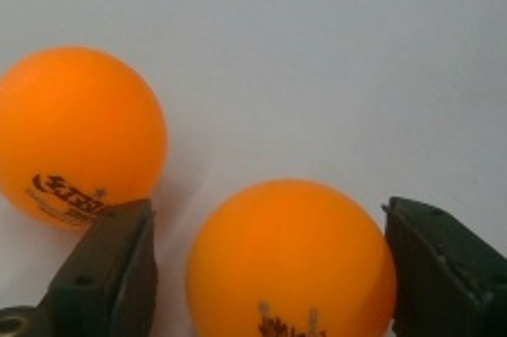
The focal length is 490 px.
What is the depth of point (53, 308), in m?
0.062
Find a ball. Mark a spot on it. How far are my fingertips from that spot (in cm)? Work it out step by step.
Where the fingertips would meet: pixel (264, 238), depth ≈ 11.4 cm
Ball: pixel (73, 139), depth ≈ 9.4 cm
Ahead = object depth − fingertip depth = 9.4 − 11.4 = -2.0 cm
Right of the fingertips ≈ -3.8 cm
Down from the fingertips ≈ -2.0 cm
Total distance = √(ahead² + right² + down²) = √((-2.0)² + (-3.8)² + (-2.0)²) = 4.7 cm
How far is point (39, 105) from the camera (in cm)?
9.4
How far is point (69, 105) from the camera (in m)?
0.095
